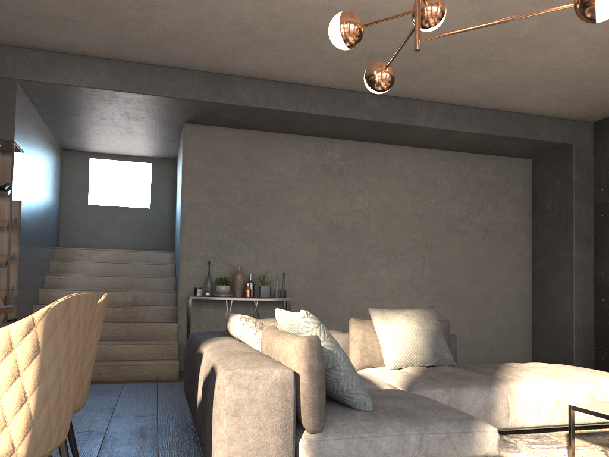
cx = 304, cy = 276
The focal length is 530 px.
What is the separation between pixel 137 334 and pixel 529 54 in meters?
4.72

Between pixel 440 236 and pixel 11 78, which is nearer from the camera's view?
pixel 11 78

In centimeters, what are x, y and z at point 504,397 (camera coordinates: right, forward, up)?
(117, 307, -71)

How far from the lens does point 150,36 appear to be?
4520 millimetres

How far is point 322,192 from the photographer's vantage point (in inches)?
248

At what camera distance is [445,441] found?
6.64ft

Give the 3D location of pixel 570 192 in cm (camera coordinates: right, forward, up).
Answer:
(326, 644, 103)

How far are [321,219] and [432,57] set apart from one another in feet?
7.21

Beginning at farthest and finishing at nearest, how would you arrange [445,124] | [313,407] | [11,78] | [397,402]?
[445,124], [11,78], [397,402], [313,407]

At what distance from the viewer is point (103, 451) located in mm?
2781

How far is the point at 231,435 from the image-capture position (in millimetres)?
1814

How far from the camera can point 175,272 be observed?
6850 mm

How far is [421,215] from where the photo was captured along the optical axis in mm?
6640

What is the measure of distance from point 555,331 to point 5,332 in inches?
261

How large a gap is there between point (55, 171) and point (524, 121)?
18.9 feet

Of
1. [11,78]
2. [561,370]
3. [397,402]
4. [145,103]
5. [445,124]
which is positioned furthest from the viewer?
[445,124]

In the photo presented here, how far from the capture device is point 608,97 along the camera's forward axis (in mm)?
5689

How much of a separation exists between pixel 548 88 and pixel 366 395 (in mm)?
4742

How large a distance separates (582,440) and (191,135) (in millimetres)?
4764

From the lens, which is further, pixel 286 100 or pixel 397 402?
pixel 286 100

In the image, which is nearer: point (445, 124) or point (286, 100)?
point (286, 100)

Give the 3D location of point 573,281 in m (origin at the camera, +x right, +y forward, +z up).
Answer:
(3.25, 6.34, -0.06)

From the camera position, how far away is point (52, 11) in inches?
164
